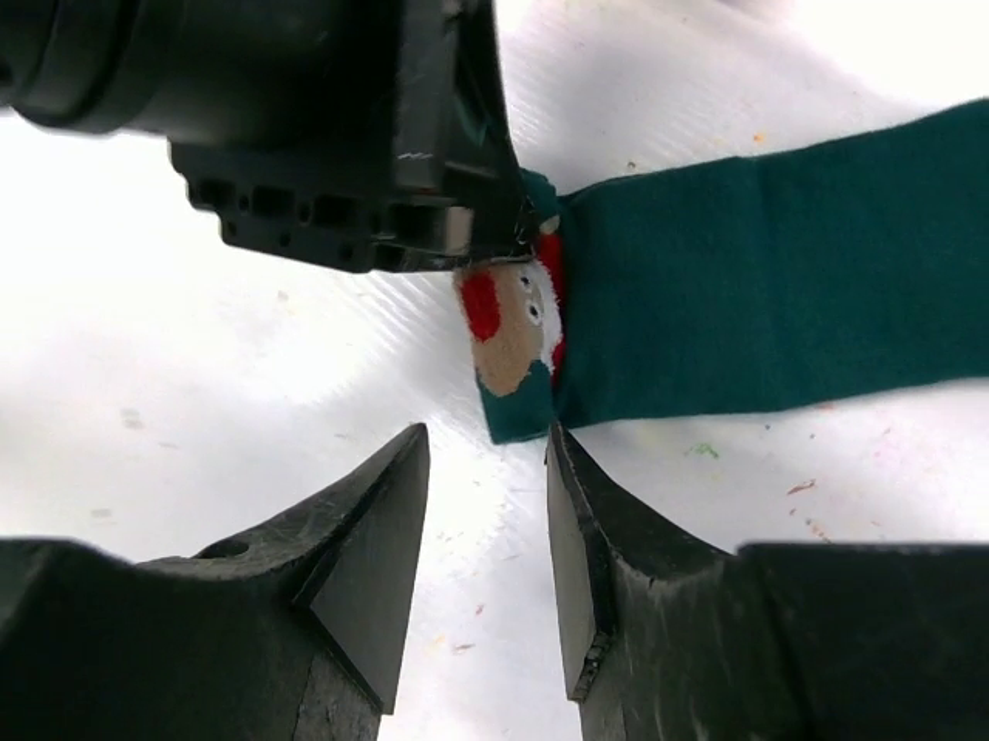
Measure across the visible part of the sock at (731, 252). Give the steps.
Real size ≈ 8.5 cm
Endpoints: (717, 163), (757, 412)
Size in pixels = √((757 - 717)² + (412 - 163)²) = 252 px
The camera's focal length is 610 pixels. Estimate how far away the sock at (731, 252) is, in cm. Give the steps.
Depth = focal length · real size / size in pixels = 610 · 8.5 / 252 = 20.6 cm
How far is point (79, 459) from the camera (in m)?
0.257
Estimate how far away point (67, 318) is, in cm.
26.7
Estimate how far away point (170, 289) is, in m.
0.256
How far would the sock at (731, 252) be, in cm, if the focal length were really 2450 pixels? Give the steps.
Depth = focal length · real size / size in pixels = 2450 · 8.5 / 252 = 82.6 cm
